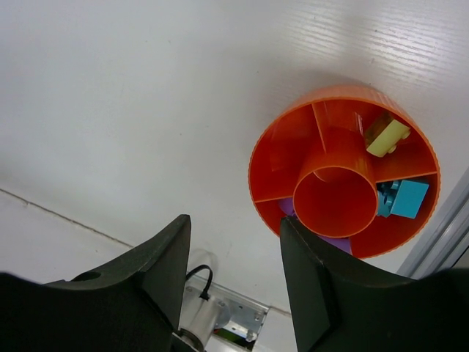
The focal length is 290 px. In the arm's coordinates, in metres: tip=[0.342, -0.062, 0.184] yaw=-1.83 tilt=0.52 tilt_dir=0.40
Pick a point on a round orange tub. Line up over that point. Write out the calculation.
Round orange tub: at (311, 159)
Spot straight below the gripper: (292, 129)
Offset right in the picture ≈ 0.028 m
Offset up in the picture ≈ -0.002 m
Picture right, in the arm's axes = (cos(yaw), sin(yaw)) = (cos(-1.83), sin(-1.83)) = (-0.256, -0.967)
Picture up, in the arm's axes = (-sin(yaw), cos(yaw)) = (0.967, -0.256)
Move = offset right × picture right + offset up × picture up = 0.028 × (-0.256, -0.967) + (-0.002) × (0.967, -0.256) = (-0.009, -0.027) m
New position = tip + move = (0.342, -0.062) + (-0.009, -0.027) = (0.333, -0.089) m
Distance to move = √((-0.009)² + (-0.027)²) = 0.028 m
Lined up before moving (within 0.02 m)? 0.028 ≥ 0.02, so no
